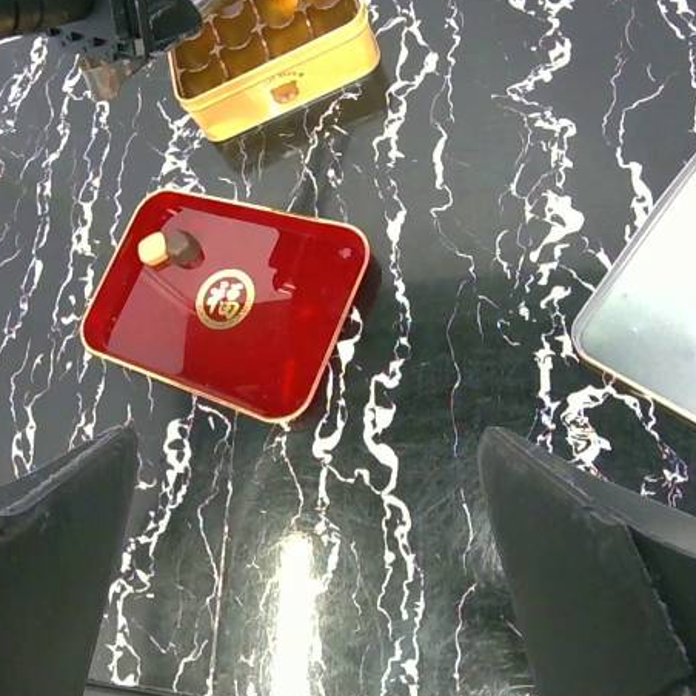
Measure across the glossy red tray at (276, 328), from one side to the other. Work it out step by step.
Actual span ~ 16.8 cm
Opposite edges: (187, 390), (258, 206)
Apparent span = sqrt((258 - 187)**2 + (390 - 206)**2) = 197 px
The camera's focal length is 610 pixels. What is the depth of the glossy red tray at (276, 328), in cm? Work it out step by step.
Distance from the camera = focal length * actual span / apparent span = 610 * 16.8 / 197 = 52.0 cm
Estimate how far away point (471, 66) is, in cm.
51.0
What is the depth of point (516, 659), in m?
0.368
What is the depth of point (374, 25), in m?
0.561
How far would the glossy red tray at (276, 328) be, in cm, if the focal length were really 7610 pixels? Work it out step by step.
Distance from the camera = focal length * actual span / apparent span = 7610 * 16.8 / 197 = 649.0 cm
